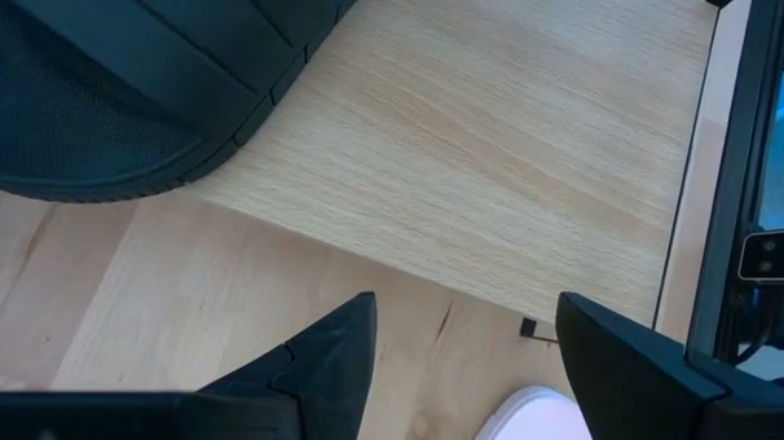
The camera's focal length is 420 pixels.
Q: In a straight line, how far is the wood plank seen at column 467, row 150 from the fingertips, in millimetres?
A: 106
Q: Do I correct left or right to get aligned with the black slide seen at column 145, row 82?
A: left
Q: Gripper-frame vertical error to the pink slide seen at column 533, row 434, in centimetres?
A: down 20.3
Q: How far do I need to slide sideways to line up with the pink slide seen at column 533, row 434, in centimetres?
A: right 8.1
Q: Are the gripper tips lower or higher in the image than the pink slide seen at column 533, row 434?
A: higher
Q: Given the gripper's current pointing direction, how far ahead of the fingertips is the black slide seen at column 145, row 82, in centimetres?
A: 4.7
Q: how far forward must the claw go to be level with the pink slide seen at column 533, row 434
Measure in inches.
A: 6.3
